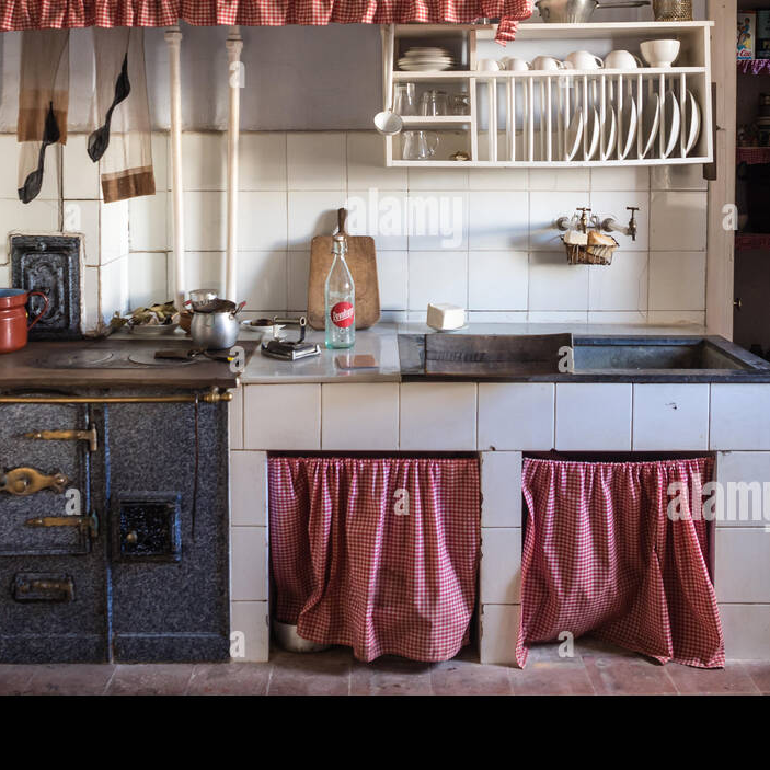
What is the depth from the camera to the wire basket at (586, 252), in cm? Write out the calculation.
Edges: (564, 246), (618, 247)
True size across the line of sight ~ 18.3 cm
Size in pixels = sqrt((618 - 564)**2 + (247 - 246)**2) = 54 px
Focal length ~ 1040 px
Depth = focal length * true size / size in pixels = 1040 * 18.3 / 54 = 352.4 cm
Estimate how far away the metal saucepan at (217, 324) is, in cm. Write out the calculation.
Edges: (190, 324), (240, 324)
True size across the line of sight ~ 15.0 cm
Size in pixels = 240 - 190 = 50 px
Depth = focal length * true size / size in pixels = 1040 * 15.0 / 50 = 312.0 cm
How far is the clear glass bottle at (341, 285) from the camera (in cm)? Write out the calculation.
Edges: (340, 235), (339, 349)
True size across the line of sight ~ 36.0 cm
Size in pixels = sqrt((340 - 339)**2 + (349 - 235)**2) = 114 px
Depth = focal length * true size / size in pixels = 1040 * 36.0 / 114 = 328.4 cm
